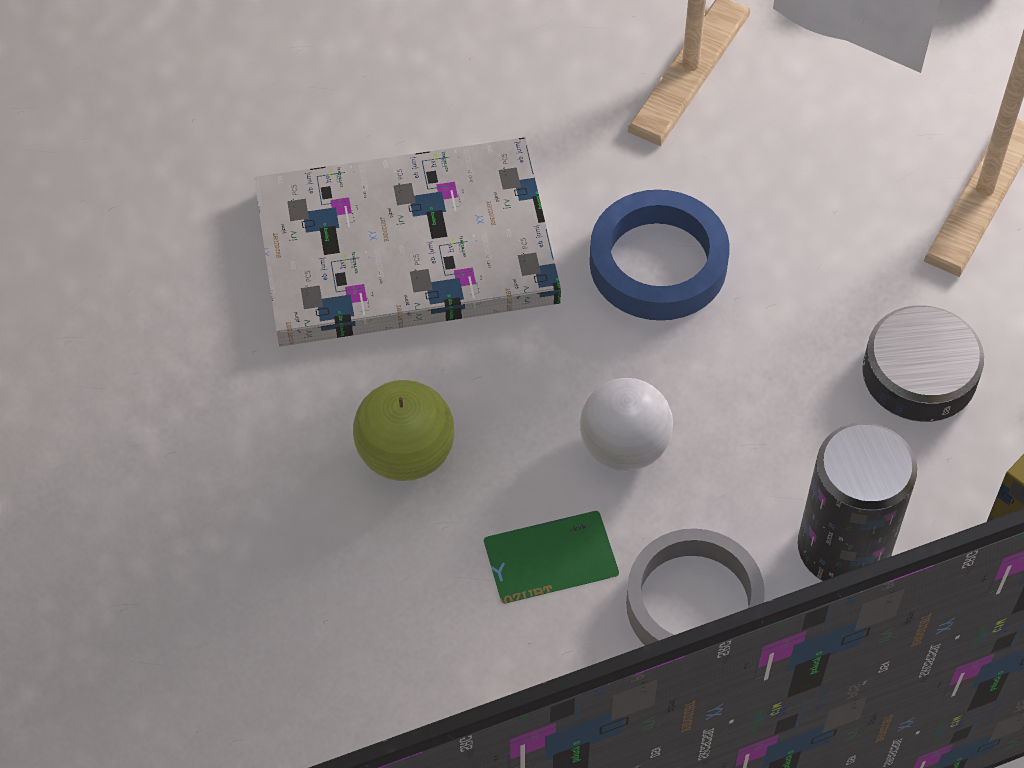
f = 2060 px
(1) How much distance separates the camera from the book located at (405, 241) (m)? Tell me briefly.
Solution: Close to 1.58 m.
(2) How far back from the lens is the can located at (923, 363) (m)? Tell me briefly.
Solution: Close to 1.50 m.
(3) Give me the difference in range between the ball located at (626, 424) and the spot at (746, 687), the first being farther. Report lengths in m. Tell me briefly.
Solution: Roughly 0.44 m.
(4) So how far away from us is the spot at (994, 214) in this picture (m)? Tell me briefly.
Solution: Roughly 1.61 m from the viewpoint.
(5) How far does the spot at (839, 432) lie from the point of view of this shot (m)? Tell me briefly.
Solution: About 1.37 m from the camera.
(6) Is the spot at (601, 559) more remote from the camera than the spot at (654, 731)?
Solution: Yes.
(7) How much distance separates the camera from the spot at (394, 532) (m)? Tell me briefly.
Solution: Depth: 1.47 m.
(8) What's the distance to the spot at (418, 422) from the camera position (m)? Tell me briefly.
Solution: It's 1.44 m away.
